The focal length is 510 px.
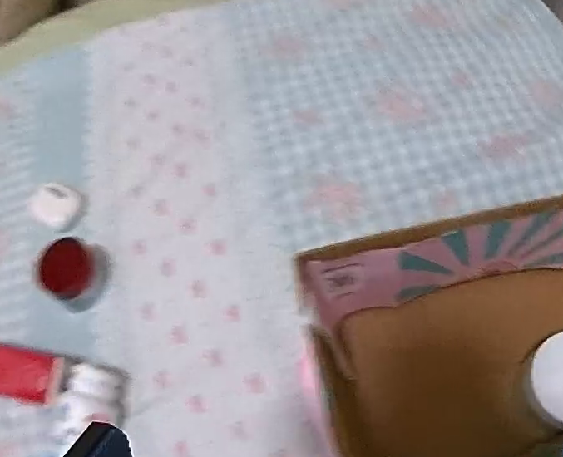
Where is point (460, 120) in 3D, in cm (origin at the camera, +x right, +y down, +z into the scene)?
(17.1, -10.9, 47.2)

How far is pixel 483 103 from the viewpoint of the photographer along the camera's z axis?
48.4 cm

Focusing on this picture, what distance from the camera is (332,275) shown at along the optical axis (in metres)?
0.322

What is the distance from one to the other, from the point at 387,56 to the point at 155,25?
0.282 meters

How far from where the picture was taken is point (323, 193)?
1.442 ft

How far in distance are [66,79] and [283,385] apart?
0.438 m

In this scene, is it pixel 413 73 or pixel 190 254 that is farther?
pixel 413 73

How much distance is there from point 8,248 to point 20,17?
0.387 metres

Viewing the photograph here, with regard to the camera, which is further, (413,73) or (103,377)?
(413,73)

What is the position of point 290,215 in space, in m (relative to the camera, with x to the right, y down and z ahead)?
(0.008, -0.011, 0.431)

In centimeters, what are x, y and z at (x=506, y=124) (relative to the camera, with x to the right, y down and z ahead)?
(22.0, -10.9, 46.7)

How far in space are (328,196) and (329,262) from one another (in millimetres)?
137

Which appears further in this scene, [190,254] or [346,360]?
[190,254]

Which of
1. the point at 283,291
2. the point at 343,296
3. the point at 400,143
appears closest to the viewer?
the point at 343,296

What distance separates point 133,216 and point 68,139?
14.0 centimetres

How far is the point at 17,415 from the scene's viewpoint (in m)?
0.358

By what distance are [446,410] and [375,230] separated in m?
0.158

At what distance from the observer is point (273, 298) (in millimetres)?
396

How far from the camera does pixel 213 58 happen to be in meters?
0.544

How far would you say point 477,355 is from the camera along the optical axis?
13.76 inches

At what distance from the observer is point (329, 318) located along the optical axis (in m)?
0.334

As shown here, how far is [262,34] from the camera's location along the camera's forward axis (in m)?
0.558

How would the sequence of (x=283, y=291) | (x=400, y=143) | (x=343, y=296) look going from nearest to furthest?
(x=343, y=296)
(x=283, y=291)
(x=400, y=143)
